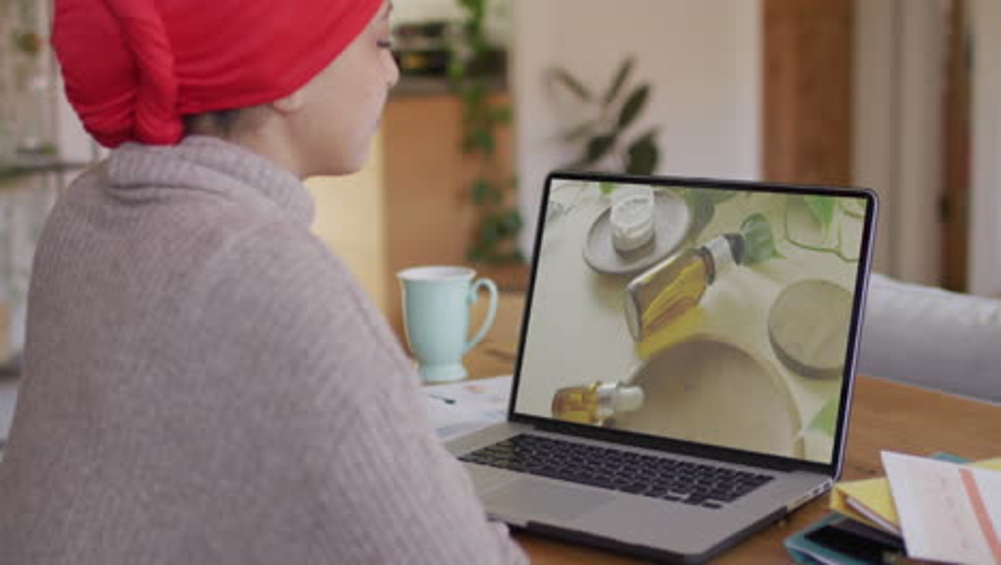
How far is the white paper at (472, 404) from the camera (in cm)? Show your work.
Edges: (427, 408), (509, 396)
Actual span ≈ 9.4 cm
Apparent span = √((509 − 427)² + (408 − 396)²) = 83 px
Focal length ≈ 1290 px
Distance = focal length × actual span / apparent span = 1290 × 9.4 / 83 = 146.1 cm
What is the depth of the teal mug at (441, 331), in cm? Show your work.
Edges: (445, 265), (445, 382)
Actual span ≈ 14.7 cm
Apparent span = 382 − 265 = 117 px
Distance = focal length × actual span / apparent span = 1290 × 14.7 / 117 = 162.1 cm
